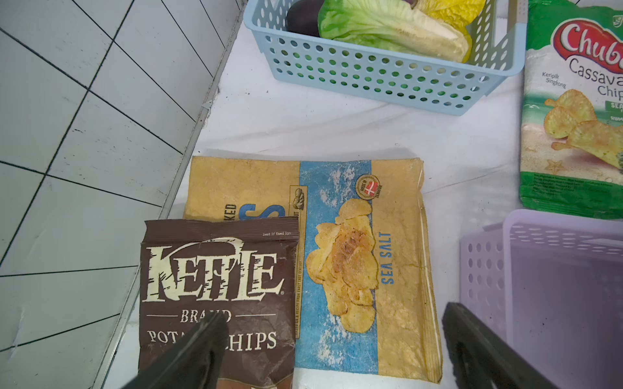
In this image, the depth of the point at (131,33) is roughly 10.0in.
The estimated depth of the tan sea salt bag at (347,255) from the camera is 9.3in.
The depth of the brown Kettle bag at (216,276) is 8.5in.
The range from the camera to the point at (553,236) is 7.9in.
